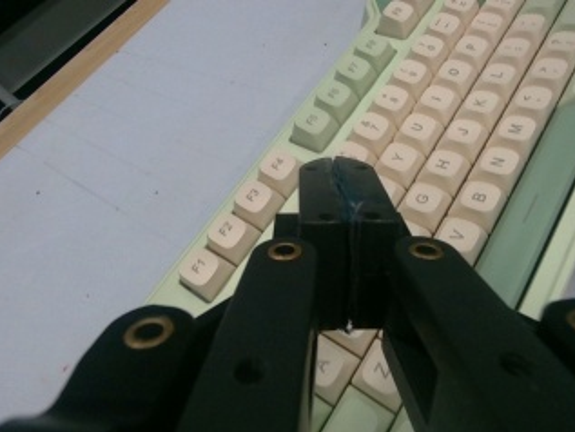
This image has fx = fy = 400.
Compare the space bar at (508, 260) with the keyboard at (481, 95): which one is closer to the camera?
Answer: The space bar
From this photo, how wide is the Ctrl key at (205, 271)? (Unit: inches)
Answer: 0.7 in
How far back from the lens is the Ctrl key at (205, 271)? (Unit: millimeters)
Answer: 161 mm
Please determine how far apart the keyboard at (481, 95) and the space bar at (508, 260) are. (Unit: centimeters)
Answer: 8.1 cm
